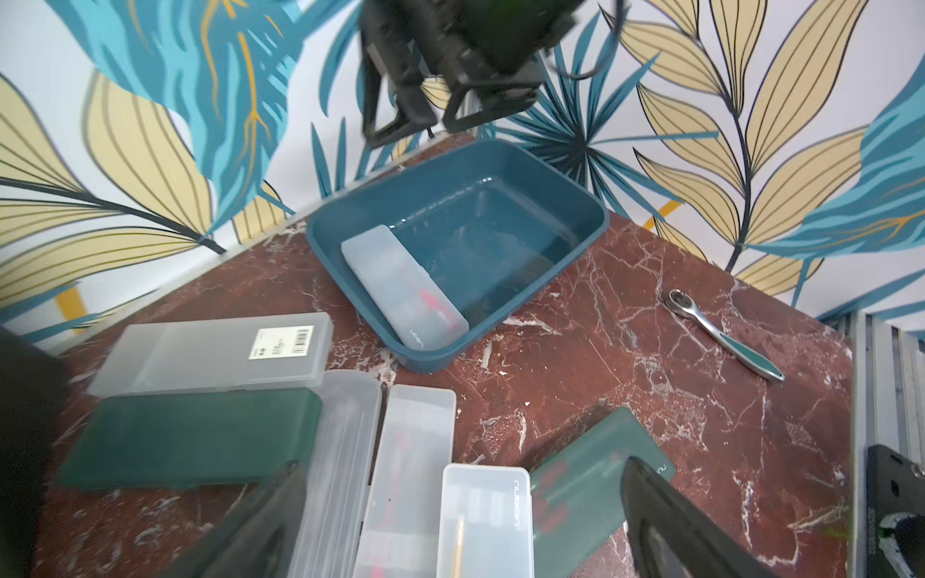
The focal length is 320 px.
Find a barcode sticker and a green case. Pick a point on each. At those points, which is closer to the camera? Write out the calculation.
Barcode sticker: at (281, 342), depth ≈ 32.9 cm
Green case: at (175, 440), depth ≈ 27.6 cm
Depths: 27.6 < 32.9
Answer: green case
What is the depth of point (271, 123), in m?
0.44
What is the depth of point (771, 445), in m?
0.35
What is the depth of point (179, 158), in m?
0.38
